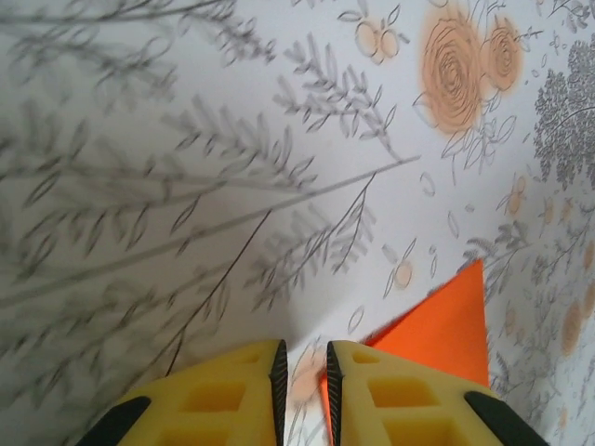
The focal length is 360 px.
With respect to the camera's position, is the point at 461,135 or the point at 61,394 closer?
the point at 61,394

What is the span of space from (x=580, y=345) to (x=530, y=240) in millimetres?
142

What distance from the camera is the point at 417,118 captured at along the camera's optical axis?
12.4 cm

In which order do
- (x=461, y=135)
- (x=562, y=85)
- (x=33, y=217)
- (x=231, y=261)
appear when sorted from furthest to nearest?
(x=562, y=85) → (x=461, y=135) → (x=231, y=261) → (x=33, y=217)

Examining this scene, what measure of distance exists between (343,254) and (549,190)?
6.45 inches

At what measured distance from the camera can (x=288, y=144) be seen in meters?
0.093

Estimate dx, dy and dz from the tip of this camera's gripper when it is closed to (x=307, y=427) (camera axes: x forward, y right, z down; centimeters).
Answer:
(1.2, 0.0, 2.6)

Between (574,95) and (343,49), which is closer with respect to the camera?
(343,49)

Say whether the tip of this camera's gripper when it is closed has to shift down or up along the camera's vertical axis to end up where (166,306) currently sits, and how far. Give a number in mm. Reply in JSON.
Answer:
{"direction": "up", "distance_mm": 17}

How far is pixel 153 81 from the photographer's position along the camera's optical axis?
0.235 ft

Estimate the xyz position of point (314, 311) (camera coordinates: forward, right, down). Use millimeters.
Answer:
(103, 4, 25)

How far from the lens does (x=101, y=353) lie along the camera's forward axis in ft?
0.231

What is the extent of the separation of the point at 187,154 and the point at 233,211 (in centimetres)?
1.7

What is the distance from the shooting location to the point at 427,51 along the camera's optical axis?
124 mm

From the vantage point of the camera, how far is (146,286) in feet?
0.245

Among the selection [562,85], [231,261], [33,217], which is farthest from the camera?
[562,85]

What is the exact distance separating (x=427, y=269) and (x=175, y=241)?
0.314 ft

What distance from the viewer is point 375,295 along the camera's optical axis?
11.9cm

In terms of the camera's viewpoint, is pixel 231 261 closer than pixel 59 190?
No

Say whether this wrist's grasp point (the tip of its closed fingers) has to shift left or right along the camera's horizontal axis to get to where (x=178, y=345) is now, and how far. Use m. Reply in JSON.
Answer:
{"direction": "left", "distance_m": 0.029}

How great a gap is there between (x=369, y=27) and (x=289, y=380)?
0.104m

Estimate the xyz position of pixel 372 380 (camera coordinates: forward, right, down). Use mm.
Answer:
(69, 14, 30)

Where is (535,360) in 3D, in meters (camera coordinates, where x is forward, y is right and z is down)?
(0.215, 0.141, 0.082)

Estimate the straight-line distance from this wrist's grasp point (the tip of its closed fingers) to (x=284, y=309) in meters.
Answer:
0.013

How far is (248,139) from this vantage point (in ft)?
0.282

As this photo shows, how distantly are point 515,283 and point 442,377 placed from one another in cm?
14.6

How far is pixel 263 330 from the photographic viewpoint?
0.306 feet
